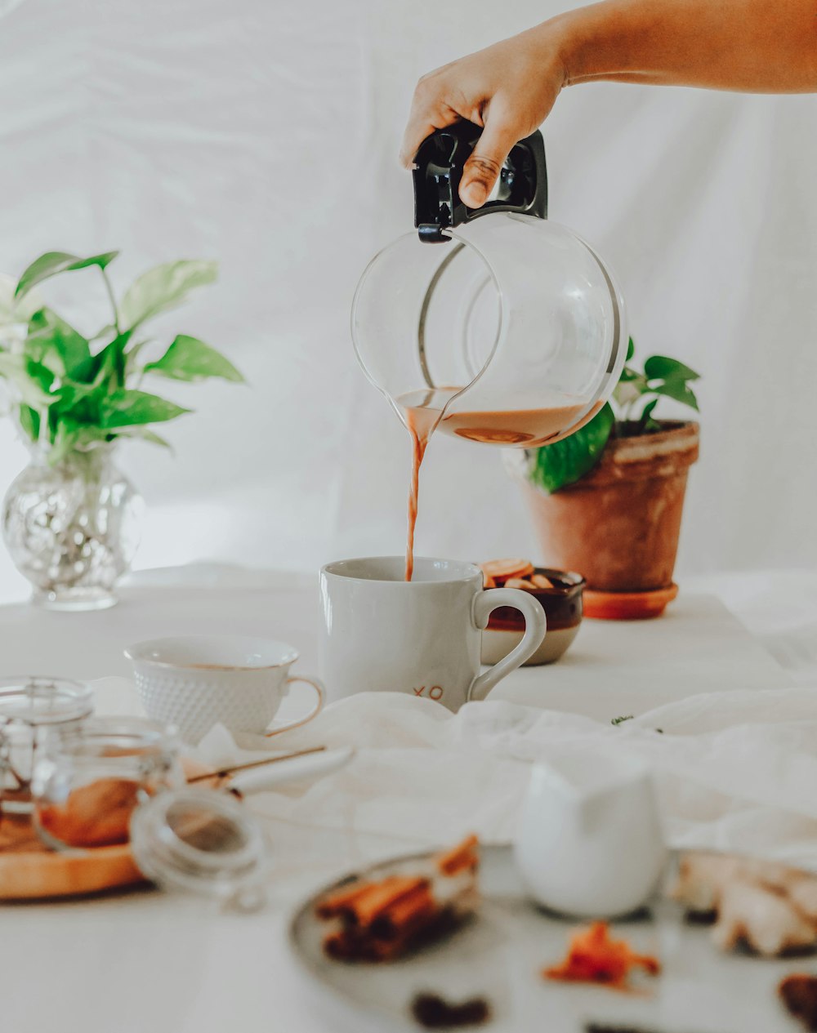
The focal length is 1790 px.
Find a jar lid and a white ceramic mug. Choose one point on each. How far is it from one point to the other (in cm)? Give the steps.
Jar lid: at (200, 845), depth ≈ 71.4 cm
White ceramic mug: at (415, 628), depth ≈ 96.7 cm
Offset across the image ≈ 11.2 cm
Depth offset = 96.7 − 71.4 = 25.3 cm
Total distance = √(offset across the image² + depth offset²) = √(11.2² + 25.3²) = 27.7 cm
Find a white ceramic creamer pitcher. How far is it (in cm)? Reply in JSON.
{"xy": [591, 834], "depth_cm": 68.7}
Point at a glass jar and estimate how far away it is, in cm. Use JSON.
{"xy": [101, 780], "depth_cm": 72.9}
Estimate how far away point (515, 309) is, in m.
1.006
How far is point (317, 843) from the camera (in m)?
0.783
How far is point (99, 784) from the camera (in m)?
0.730
